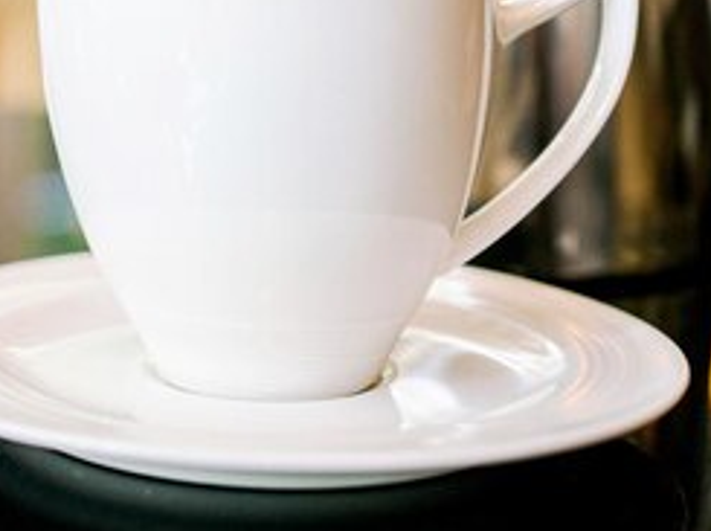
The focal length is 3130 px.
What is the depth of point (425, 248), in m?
0.613
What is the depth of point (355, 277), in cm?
60.5
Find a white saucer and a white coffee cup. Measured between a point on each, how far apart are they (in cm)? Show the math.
White saucer: pixel (372, 436), depth: about 57.5 cm
White coffee cup: pixel (294, 140), depth: about 59.7 cm
Difference in the image plane: about 5.5 cm
Depth difference = 59.7 - 57.5 = 2.2 cm
Total distance = sqrt(difference in the image plane^2 + depth difference^2) = sqrt(5.5^2 + 2.2^2) = 5.9 cm
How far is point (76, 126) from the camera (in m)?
0.627
